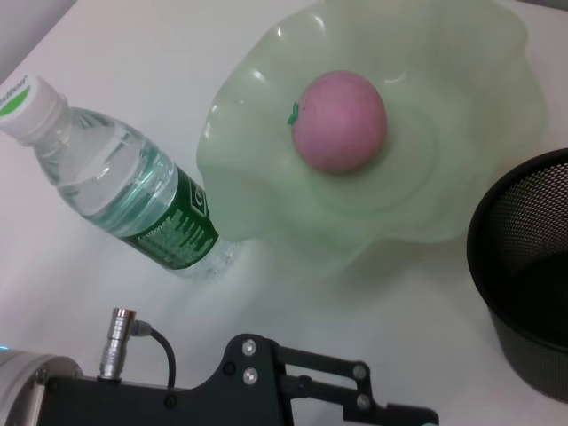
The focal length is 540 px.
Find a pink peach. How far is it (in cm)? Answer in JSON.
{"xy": [340, 122], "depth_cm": 33.5}
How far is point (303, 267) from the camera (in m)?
0.358
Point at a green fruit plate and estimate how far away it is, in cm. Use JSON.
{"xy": [461, 79], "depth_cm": 35.2}
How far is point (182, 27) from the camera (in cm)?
55.0
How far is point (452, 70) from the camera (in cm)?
35.7
